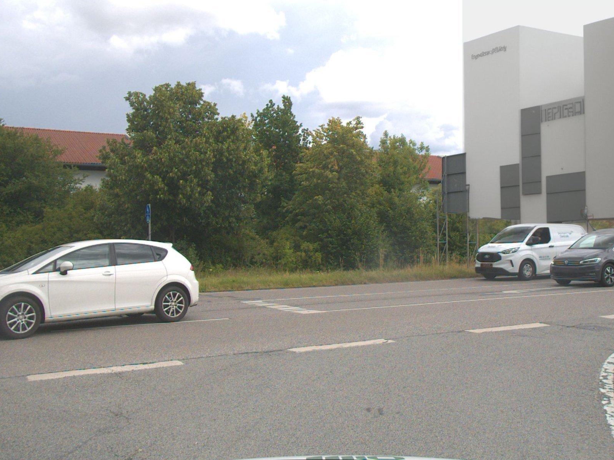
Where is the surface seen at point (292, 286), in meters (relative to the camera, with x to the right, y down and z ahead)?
(-0.45, 1.74, 20.08)

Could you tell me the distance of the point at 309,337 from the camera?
882 cm

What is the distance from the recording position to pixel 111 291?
10418mm

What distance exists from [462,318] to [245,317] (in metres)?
3.95

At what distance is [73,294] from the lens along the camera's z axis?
32.8 feet

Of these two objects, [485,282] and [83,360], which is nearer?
[83,360]

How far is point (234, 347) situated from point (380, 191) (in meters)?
25.8

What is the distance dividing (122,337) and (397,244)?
23.3m

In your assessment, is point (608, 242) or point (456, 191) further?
point (456, 191)

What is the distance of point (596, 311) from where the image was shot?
11214 millimetres

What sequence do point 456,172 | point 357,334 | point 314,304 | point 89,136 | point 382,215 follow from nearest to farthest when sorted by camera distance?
1. point 357,334
2. point 314,304
3. point 456,172
4. point 382,215
5. point 89,136

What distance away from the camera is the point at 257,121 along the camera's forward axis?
38.4m

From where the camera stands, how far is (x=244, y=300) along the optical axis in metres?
15.3

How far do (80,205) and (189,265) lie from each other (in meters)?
22.2

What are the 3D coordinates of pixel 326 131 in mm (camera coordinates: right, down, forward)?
(1015, -4883, 32202)

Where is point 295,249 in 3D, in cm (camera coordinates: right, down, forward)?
(-59, 95, 3152)

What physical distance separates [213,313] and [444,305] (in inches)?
189

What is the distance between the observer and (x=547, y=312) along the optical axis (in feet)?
35.8

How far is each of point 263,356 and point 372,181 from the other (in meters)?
28.5

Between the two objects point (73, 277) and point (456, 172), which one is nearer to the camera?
point (73, 277)

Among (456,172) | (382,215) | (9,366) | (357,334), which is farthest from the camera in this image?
(382,215)

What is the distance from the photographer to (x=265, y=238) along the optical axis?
3571cm

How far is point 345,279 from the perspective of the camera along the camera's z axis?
831 inches
